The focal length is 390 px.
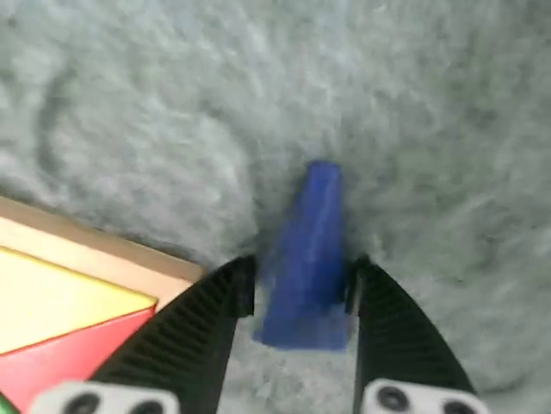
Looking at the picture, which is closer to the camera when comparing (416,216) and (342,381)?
(416,216)

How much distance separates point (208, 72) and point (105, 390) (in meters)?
0.07

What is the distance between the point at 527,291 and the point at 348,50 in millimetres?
91

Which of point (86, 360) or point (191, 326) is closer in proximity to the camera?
point (191, 326)

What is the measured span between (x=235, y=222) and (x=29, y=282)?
62 mm

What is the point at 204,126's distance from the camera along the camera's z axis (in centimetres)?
10.1

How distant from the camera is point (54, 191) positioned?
11.1 centimetres

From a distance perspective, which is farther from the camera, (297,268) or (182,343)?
(297,268)

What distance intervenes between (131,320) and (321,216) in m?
0.07

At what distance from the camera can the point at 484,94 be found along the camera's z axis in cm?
9.5

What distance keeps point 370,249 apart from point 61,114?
9.2 cm

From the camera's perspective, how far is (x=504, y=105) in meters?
0.10

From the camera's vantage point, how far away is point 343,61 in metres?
0.09

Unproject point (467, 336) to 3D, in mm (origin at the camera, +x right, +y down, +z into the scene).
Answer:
(64, 44, 128)

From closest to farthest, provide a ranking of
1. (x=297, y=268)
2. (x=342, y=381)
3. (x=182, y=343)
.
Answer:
(x=182, y=343), (x=297, y=268), (x=342, y=381)

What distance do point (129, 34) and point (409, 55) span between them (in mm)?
66

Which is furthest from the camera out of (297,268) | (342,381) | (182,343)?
(342,381)

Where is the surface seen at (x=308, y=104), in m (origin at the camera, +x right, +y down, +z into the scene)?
(0.009, -0.024, 0.098)

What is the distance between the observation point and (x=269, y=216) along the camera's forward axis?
0.368ft

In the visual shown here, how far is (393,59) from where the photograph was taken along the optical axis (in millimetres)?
92

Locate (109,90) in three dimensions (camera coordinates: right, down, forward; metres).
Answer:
(-0.040, -0.028, 0.098)

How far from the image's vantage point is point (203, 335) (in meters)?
0.09

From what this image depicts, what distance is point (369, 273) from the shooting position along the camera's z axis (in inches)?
4.39
